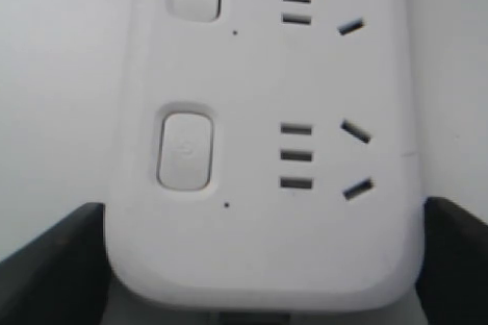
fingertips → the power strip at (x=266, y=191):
18 millimeters
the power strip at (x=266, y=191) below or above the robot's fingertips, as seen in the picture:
above
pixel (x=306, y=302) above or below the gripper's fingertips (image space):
below
